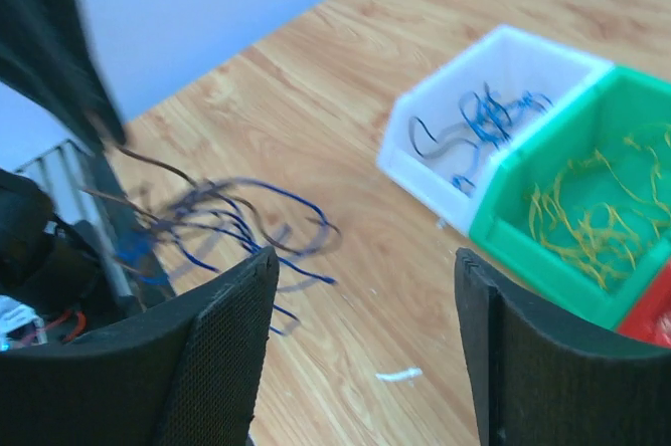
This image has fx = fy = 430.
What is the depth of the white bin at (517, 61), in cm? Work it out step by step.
Real span ≈ 18.7 cm
Edges: (410, 192), (544, 38)
Span in pixels = √((544 − 410)² + (192 − 38)²) = 204 px
Distance = focal length × real span ÷ span in pixels = 430 × 18.7 ÷ 204 = 39.4 cm
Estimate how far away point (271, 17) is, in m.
0.73
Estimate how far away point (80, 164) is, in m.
0.60
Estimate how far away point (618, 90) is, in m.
0.34
